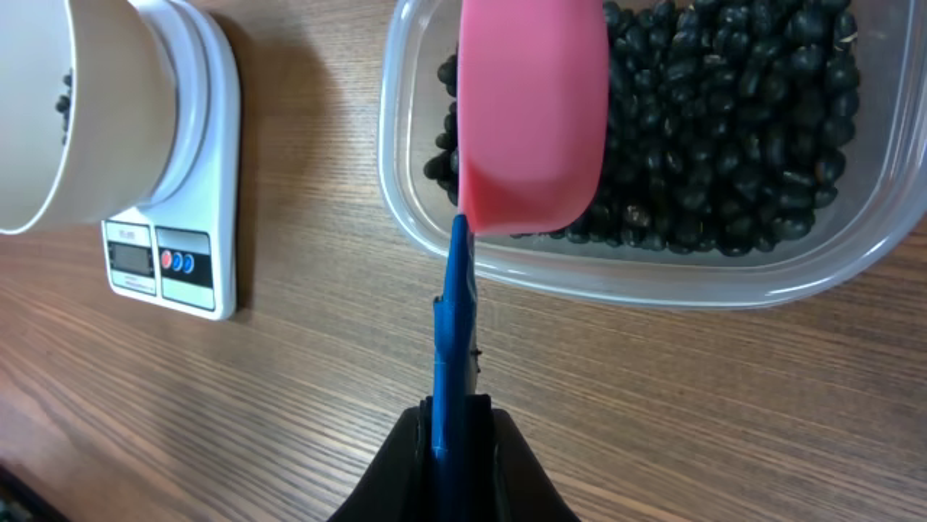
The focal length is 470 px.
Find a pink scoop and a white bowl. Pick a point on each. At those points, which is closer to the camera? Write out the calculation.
Pink scoop: pixel (532, 55), depth ≈ 10.4 cm
White bowl: pixel (73, 181), depth ≈ 24.7 cm
Depths: 10.4 < 24.7
Closer: pink scoop
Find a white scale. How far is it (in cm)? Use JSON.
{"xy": [168, 238], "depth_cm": 33.6}
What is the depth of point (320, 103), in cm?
29.0
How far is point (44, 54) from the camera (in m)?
0.325
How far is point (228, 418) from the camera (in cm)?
34.6
